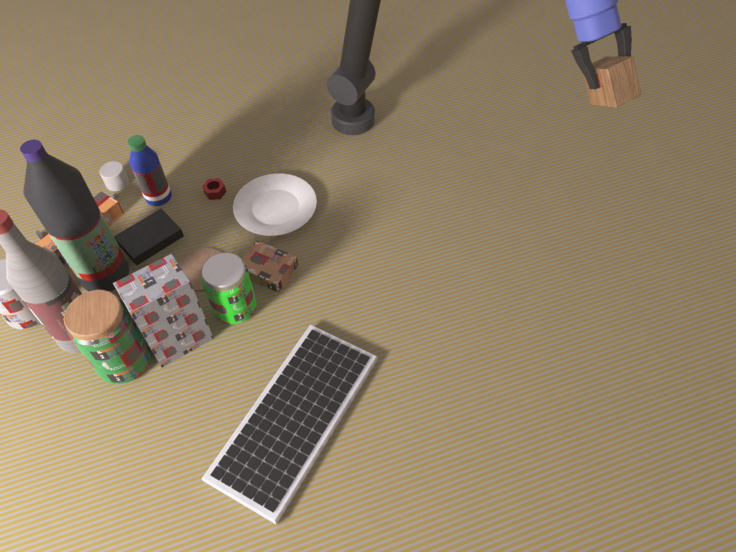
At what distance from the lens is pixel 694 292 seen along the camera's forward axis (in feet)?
3.77

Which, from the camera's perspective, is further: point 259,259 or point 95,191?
point 95,191

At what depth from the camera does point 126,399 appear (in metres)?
1.05

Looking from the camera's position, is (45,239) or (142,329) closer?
(142,329)

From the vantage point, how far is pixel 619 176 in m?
1.32

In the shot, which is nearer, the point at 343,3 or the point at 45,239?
the point at 45,239

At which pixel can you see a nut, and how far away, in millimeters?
[212,185], 1310 millimeters

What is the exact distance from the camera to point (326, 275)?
46.67 inches

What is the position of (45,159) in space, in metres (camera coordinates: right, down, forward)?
(-0.471, -0.171, 0.958)

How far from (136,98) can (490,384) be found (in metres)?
1.02

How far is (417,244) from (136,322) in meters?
0.52

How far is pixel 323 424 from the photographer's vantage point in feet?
3.28

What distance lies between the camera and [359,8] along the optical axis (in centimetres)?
116.2

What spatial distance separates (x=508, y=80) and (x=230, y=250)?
29.80 inches

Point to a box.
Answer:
[149,236]

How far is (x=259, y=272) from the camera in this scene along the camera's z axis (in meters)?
1.16

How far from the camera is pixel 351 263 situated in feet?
3.94

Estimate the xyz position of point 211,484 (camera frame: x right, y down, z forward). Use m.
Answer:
(-0.228, 0.303, 0.954)

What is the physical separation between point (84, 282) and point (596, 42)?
127.1 centimetres
